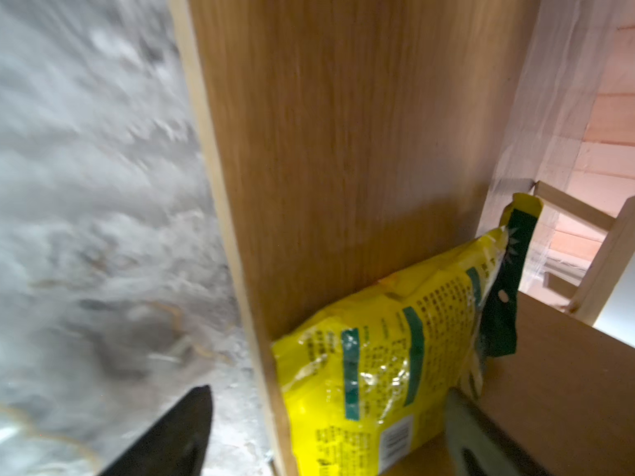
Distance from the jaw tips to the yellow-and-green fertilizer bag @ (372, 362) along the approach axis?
In the gripper's forward direction, the gap from the tips to the yellow-and-green fertilizer bag @ (372, 362) measures 0.7 cm.
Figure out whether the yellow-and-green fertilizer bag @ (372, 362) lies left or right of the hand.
To reach the yellow-and-green fertilizer bag @ (372, 362), the hand has to go right.
